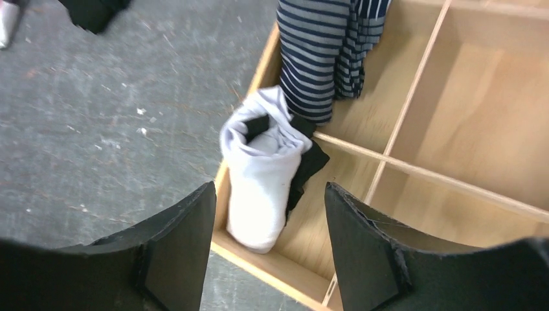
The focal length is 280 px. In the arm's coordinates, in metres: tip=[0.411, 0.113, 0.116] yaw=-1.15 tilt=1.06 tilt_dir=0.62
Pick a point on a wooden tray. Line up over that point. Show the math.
Wooden tray: at (271, 271)
Spot straight below the gripper: (290, 189)
Gap right in the picture ≈ -0.022 m
Gap up in the picture ≈ -0.060 m
Picture right, in the arm's axes = (cos(yaw), sin(yaw)) = (cos(-1.15), sin(-1.15)) = (0.408, -0.913)
Picture up, in the arm's axes = (-sin(yaw), cos(yaw)) = (0.913, 0.408)
Move = gap right * picture right + gap up * picture up = -0.022 * (0.408, -0.913) + (-0.060) * (0.913, 0.408) = (-0.064, -0.004) m
Target = tip + move = (0.411, 0.113) + (-0.064, -0.004) = (0.347, 0.109) m
Length of the move = sqrt((-0.064)^2 + (-0.004)^2) = 0.064 m
Lined up to begin with (within 0.02 m)? 0.064 >= 0.02, so no
